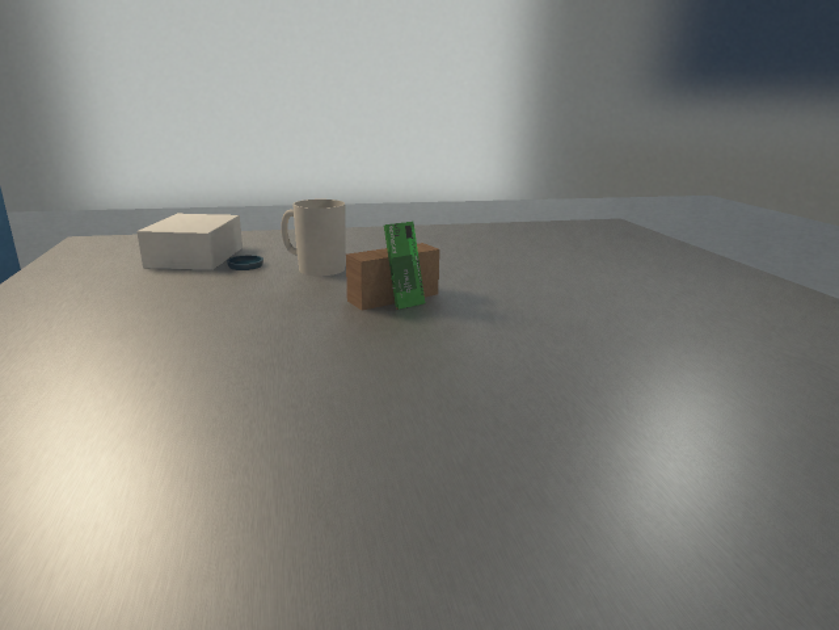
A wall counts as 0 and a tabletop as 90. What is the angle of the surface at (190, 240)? 0 deg
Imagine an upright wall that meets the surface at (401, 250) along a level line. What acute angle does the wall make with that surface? 17 deg
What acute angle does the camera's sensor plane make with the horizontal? 69 deg
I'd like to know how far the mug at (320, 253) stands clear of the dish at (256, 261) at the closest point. 1.6 inches
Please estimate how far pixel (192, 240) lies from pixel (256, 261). 3.9 inches
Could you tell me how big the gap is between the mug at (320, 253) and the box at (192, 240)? 3.8 inches
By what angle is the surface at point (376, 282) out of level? 90 deg
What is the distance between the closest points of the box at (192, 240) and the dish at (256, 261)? 0.5 inches
